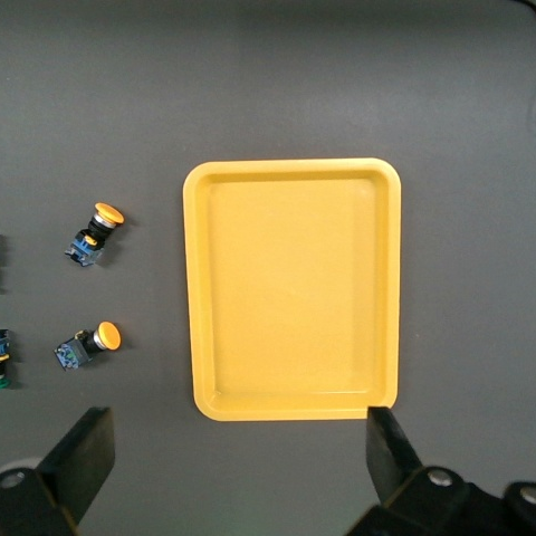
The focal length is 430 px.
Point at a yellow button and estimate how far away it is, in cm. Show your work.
Pixel: (112, 214)
Edge pixels: (95, 206), (123, 220)
Size in pixels = √((123 - 95)² + (220 - 206)²) = 31 px
Physical size ≈ 3.7 cm
Distance from the camera = focal length × physical size / size in pixels = 430 × 3.7 / 31 = 51.3 cm
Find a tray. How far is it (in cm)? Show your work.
Pixel: (293, 240)
Edge pixels: (291, 161), (296, 419)
Size in pixels = √((296 - 291)² + (419 - 161)²) = 258 px
Physical size ≈ 32.8 cm
Distance from the camera = focal length × physical size / size in pixels = 430 × 32.8 / 258 = 54.7 cm
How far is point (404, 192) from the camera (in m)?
0.547
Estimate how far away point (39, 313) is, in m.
0.585
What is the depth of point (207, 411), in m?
0.565
